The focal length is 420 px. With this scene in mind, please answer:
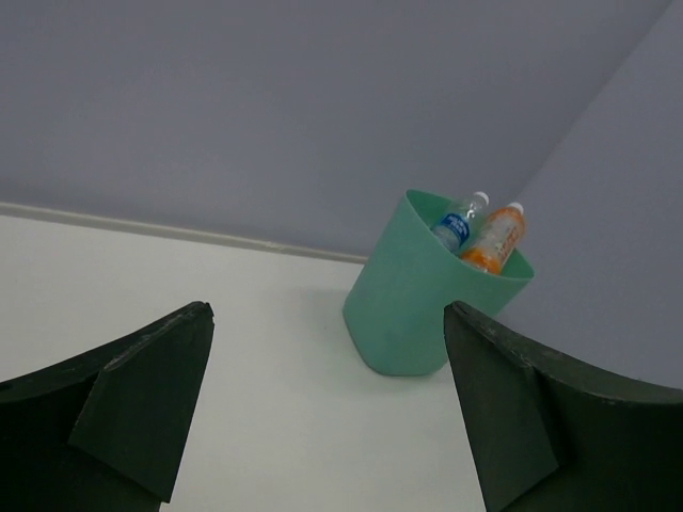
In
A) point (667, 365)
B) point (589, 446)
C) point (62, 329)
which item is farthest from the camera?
point (667, 365)

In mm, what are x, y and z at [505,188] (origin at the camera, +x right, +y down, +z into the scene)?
(388, -179, 1006)

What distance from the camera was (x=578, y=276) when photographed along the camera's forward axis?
0.902 m

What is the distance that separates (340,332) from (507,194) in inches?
22.62

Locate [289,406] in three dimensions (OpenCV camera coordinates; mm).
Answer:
(-75, 199, 572)

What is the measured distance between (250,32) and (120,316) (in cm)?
43.7

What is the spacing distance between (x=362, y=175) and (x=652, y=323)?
617 millimetres

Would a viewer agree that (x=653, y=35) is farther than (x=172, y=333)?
Yes

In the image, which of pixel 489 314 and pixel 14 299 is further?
pixel 489 314

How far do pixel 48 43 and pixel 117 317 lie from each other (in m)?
0.361

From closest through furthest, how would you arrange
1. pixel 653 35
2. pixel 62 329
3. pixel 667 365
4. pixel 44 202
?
pixel 62 329 < pixel 44 202 < pixel 667 365 < pixel 653 35

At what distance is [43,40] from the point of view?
1.711 feet

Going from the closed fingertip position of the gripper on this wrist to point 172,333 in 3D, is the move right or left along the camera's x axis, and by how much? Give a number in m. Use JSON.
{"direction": "left", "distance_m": 0.042}

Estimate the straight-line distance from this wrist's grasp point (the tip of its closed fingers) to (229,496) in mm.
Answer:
399

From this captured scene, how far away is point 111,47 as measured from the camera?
1.805 ft

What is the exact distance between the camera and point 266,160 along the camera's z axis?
0.742 meters

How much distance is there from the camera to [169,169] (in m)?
0.692

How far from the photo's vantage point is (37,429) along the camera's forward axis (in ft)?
0.218

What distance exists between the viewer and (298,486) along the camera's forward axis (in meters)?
0.490

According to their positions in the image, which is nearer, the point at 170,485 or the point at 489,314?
the point at 170,485

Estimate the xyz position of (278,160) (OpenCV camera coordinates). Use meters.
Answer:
(-0.120, -0.183, 0.751)

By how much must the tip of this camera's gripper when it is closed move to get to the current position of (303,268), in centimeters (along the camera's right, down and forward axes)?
(-7.6, -0.4, 69.1)

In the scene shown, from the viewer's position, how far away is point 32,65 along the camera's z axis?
0.536m

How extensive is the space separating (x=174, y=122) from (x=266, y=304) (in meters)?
0.324

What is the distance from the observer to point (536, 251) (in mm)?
996

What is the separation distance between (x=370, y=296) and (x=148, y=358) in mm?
600

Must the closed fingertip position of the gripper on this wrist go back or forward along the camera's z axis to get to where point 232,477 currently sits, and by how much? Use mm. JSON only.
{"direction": "forward", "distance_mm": 315}
